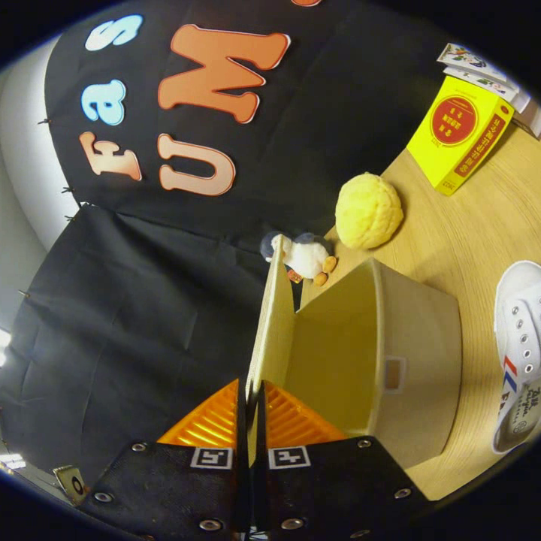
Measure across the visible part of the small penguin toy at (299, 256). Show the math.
True span ≈ 21.8 cm
Edge pixels: (260, 251), (336, 262)
Apparent span = sqrt((336 - 260)^2 + (262 - 251)^2) = 77 px
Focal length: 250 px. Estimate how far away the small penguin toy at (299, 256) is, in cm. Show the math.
Depth = focal length * true span / apparent span = 250 * 21.8 / 77 = 70.8 cm
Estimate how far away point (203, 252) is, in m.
1.112
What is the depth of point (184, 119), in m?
0.570
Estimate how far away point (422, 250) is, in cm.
35.0
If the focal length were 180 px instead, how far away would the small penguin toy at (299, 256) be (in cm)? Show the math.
Depth = focal length * true span / apparent span = 180 * 21.8 / 77 = 51.0 cm
